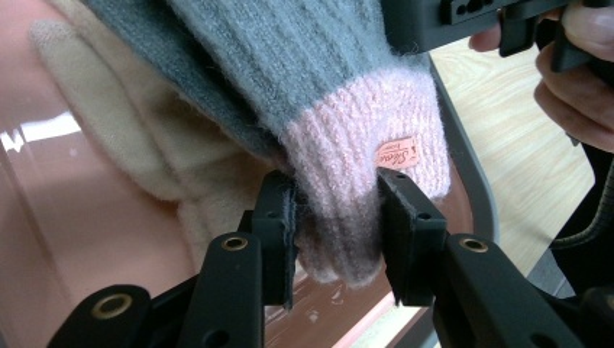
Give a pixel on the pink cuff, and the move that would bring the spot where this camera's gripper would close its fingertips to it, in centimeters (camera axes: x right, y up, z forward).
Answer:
[362,145], offset (0.6, 1.5, -2.5)

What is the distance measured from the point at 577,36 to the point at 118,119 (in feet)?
0.664

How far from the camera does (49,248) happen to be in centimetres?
13.7

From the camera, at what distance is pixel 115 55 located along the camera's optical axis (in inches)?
6.12

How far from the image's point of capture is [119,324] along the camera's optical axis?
4.9 centimetres

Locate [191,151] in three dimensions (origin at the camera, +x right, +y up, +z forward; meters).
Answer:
(-0.058, 0.011, 0.158)

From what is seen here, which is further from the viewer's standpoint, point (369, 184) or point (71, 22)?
point (71, 22)

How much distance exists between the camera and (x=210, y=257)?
0.062 meters

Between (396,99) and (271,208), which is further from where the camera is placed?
(396,99)

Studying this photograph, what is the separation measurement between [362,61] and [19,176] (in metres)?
0.153

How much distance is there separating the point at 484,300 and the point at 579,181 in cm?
59.6

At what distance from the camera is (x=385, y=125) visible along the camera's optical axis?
0.099m

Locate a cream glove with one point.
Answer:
(123, 138)

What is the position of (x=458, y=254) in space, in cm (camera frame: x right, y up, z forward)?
(3.1, -1.7, 6.5)

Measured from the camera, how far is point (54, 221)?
0.140m

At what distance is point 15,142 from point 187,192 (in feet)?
0.248

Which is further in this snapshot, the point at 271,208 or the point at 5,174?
the point at 5,174

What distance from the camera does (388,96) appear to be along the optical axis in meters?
0.095

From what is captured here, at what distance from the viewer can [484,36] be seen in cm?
15.4
